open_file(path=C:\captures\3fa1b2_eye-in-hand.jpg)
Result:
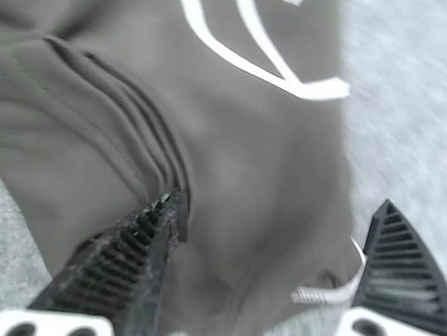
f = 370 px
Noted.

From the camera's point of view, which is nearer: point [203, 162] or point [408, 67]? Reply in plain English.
Between point [203, 162] and point [408, 67], the one that comes first in depth is point [203, 162].
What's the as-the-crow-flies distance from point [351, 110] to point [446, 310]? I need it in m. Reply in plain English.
From point [351, 110] to point [446, 310] it is 0.106 m.
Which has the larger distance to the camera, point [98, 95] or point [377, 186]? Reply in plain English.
Given point [98, 95] and point [377, 186], the farther one from the lens is point [377, 186].
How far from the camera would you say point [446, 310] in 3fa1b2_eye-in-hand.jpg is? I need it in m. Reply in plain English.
Seen from the camera, point [446, 310] in 3fa1b2_eye-in-hand.jpg lies at a depth of 0.080 m.
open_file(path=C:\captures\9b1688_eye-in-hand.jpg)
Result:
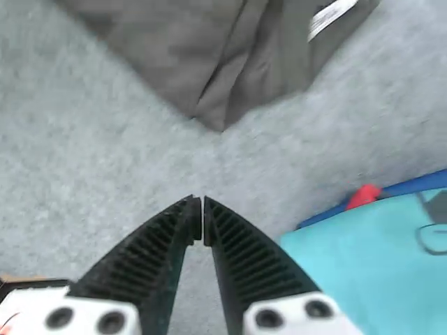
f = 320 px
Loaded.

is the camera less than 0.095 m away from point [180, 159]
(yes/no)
no
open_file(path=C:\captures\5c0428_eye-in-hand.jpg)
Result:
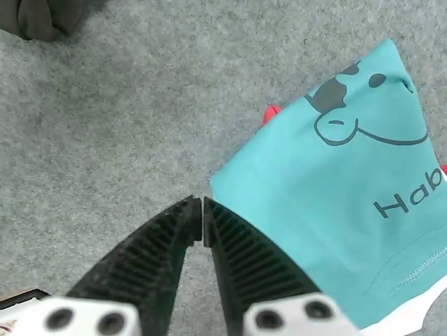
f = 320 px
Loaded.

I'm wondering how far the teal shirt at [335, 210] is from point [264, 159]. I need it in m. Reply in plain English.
The estimated distance from the teal shirt at [335, 210] to point [264, 159] is 0.059 m.
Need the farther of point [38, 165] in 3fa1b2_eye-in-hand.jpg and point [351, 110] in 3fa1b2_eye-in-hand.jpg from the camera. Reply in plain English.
Checking point [38, 165] in 3fa1b2_eye-in-hand.jpg against point [351, 110] in 3fa1b2_eye-in-hand.jpg, the farther from the camera turns out to be point [351, 110] in 3fa1b2_eye-in-hand.jpg.
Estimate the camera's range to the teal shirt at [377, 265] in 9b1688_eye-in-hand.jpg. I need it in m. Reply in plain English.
Judging by eye, the teal shirt at [377, 265] in 9b1688_eye-in-hand.jpg is 0.197 m from the camera.
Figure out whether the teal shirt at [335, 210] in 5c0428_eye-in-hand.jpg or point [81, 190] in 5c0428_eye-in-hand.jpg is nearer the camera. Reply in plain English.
Depth-wise, of point [81, 190] in 5c0428_eye-in-hand.jpg and the teal shirt at [335, 210] in 5c0428_eye-in-hand.jpg, the nearer is the teal shirt at [335, 210] in 5c0428_eye-in-hand.jpg.
